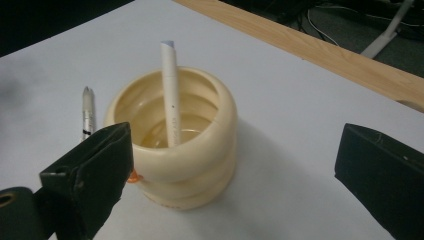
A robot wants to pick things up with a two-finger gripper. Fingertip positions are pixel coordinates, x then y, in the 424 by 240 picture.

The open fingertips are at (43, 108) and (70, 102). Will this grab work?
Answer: No

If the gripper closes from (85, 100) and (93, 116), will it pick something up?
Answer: No

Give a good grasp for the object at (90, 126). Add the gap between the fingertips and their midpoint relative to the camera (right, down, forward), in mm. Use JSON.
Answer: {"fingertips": [[76, 115], [102, 107]], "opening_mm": 35, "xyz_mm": [-165, -12, 292]}

